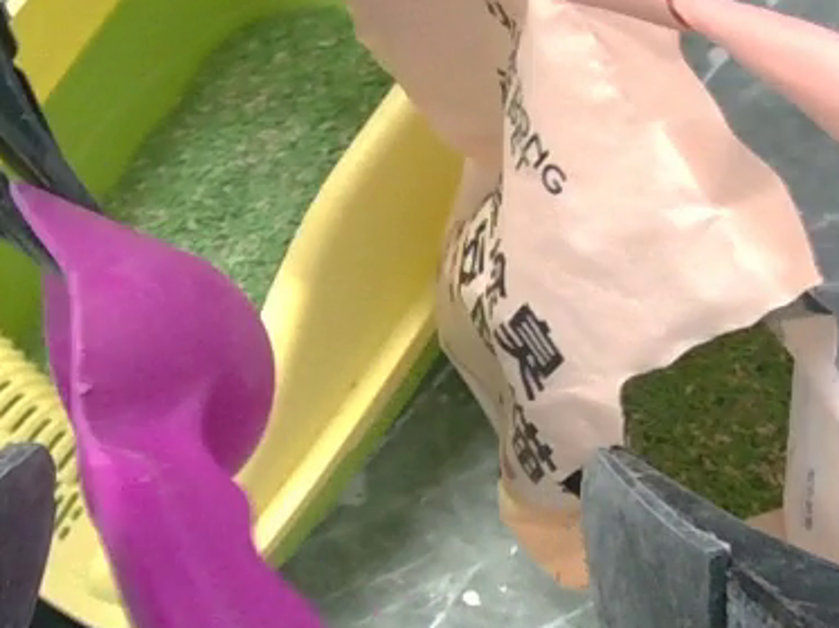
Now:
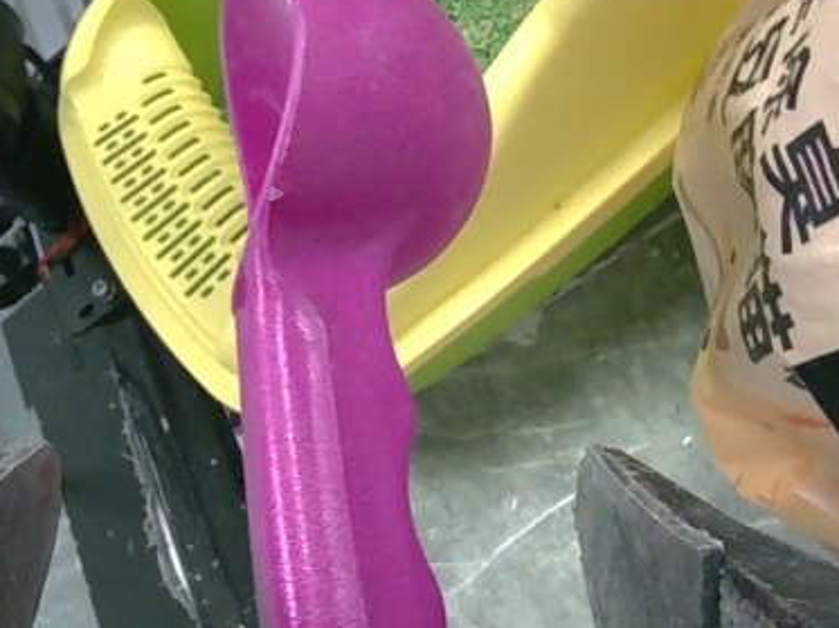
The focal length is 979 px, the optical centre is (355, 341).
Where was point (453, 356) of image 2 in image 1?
[301, 530]
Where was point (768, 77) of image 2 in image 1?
[483, 270]
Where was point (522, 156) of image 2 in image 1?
[316, 353]
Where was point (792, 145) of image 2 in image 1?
[512, 321]
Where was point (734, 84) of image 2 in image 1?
[462, 274]
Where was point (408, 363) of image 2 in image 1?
[266, 546]
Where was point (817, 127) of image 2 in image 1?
[524, 308]
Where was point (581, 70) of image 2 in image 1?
[345, 276]
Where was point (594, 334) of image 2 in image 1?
[414, 479]
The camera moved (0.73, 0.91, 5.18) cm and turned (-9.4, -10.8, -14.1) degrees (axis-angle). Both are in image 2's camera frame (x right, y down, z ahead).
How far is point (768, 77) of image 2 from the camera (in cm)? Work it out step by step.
Same point in image 1: (483, 270)
Lens distortion: small
Corrected for the turn = (483, 270) rotated by (9.4, 10.8, 14.1) degrees = (717, 159)
Shift in y = 159 − 77 = 82 px
Pixels from centre = 159 − 341 = -182 px
Depth = (focal length × move down − pixels from centre × move ahead) ÷ shift = (979 × 0.91 − (-182) × 5.18) ÷ 82 = (890.89 − (-942.76)) ÷ 82 = 1833.65 ÷ 82 = 22.4 cm
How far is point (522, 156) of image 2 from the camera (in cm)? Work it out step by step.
Same point in image 1: (316, 353)
Lens distortion: small
Corrected for the turn = (316, 353) rotated by (9.4, 10.8, 14.1) degrees = (519, 205)
Shift in y = 205 − 156 = 49 px
Pixels from centre = 205 − 341 = -136 px
Depth = (focal length × move down − pixels from centre × move ahead) ÷ shift = (979 × 0.91 − (-136) × 5.18) ÷ 49 = (890.89 − (-704.48)) ÷ 49 = 1595.37 ÷ 49 = 32.6 cm
